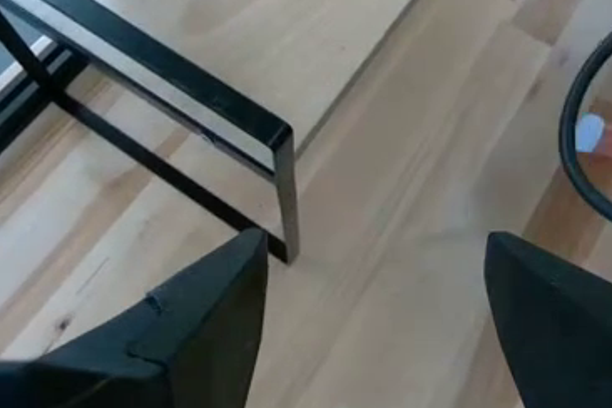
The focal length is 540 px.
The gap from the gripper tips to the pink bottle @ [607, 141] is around 326 mm.
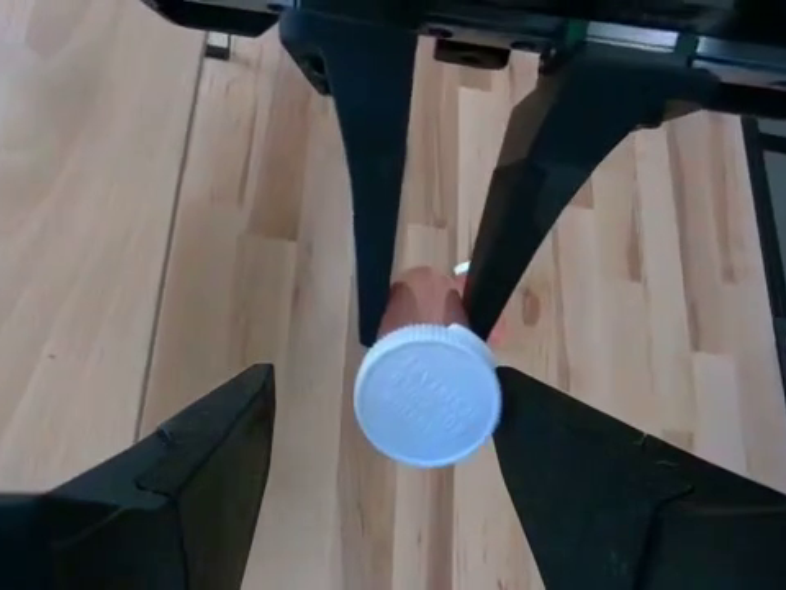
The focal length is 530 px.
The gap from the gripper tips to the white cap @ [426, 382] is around 16 mm.
